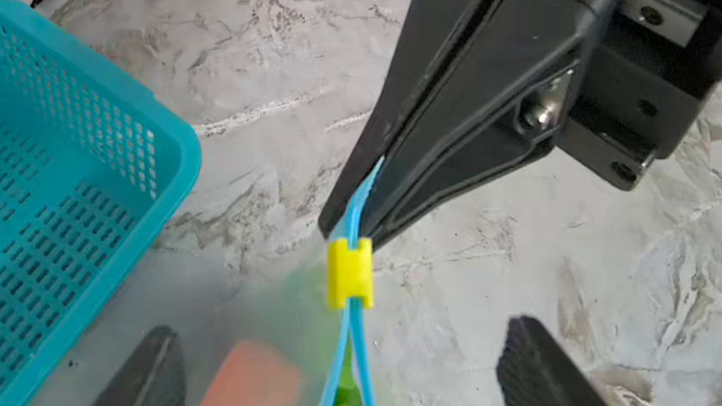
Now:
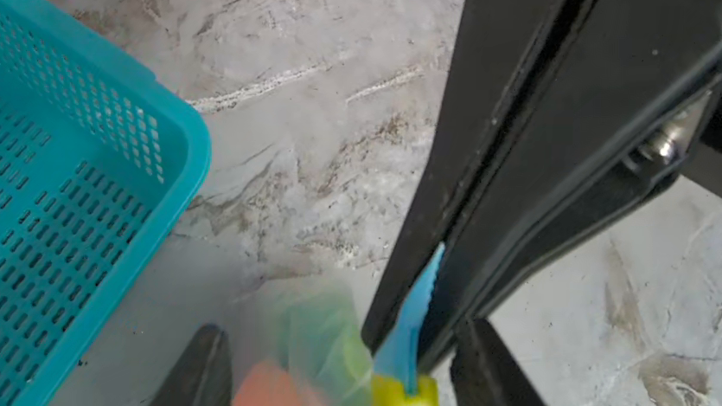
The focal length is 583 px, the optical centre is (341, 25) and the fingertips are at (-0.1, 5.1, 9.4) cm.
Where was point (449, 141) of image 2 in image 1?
[394, 89]
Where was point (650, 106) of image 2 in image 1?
[528, 73]
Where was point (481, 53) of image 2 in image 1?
[421, 29]
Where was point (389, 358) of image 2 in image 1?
[339, 230]
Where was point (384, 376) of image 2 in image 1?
[335, 240]
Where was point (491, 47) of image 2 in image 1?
[428, 25]
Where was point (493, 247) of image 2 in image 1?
[416, 162]
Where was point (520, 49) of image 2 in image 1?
[448, 29]
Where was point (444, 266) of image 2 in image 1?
[383, 173]
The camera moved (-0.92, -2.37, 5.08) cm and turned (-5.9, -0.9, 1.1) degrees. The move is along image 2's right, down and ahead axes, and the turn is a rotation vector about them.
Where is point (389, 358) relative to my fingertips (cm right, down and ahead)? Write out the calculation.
In image 1: (339, 230)
Lens distortion: small
Corrected for the turn = (339, 230) rotated by (5.9, 0.9, -1.1) degrees = (351, 165)
Disparity in y = 165 - 358 = -193 px
Pixels from centre = 165 - 25 = 140 px
Depth = (focal length * move down - pixels from centre * move ahead) / disparity = (583 * (-2.37) - 140 * 5.08) / (-193) = (-1381.71 - 711.2) / (-193) = -2092.91 / (-193) = 10.8 cm
Right of the camera ≈ 0.9 cm
Down from the camera ≈ 5.7 cm
Offset = (right, down, depth) - fingertips = (0.9, 5.7, 10.8) - (-0.1, 5.1, 9.4) = (1.0, 0.6, 1.4) cm
Would closing now pinch that exact spot? maybe
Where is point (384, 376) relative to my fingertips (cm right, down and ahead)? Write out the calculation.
In image 1: (335, 240)
Lens distortion: small
Corrected for the turn = (335, 240) rotated by (5.9, 0.9, -1.1) degrees = (348, 174)
Disparity in y = 174 - 376 = -202 px
Pixels from centre = 174 - 25 = 149 px
Depth = (focal length * move down - pixels from centre * move ahead) / disparity = (583 * (-2.37) - 149 * 5.08) / (-202) = (-1381.71 - 756.92) / (-202) = -2138.63 / (-202) = 10.6 cm
Right of the camera ≈ 0.8 cm
Down from the camera ≈ 5.9 cm
Offset = (right, down, depth) - fingertips = (0.8, 5.9, 10.6) - (-0.1, 5.1, 9.4) = (0.9, 0.8, 1.2) cm
Would closing now pinch that exact spot? maybe
